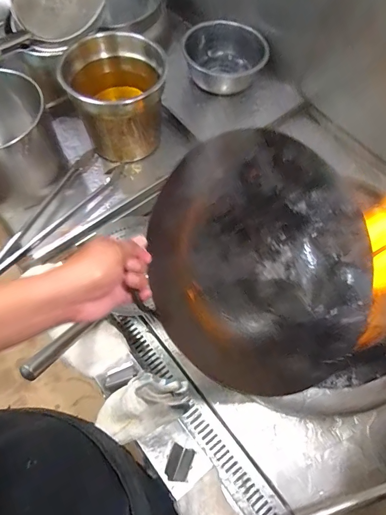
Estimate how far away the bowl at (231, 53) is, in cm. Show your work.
Edge pixels: (183, 53), (269, 53)
Actual span ≈ 24.7 cm
Span in the image = 269 − 183 = 86 px
Focal length ≈ 360 px
Depth = focal length × actual span ÷ span in the image = 360 × 24.7 ÷ 86 = 103.4 cm
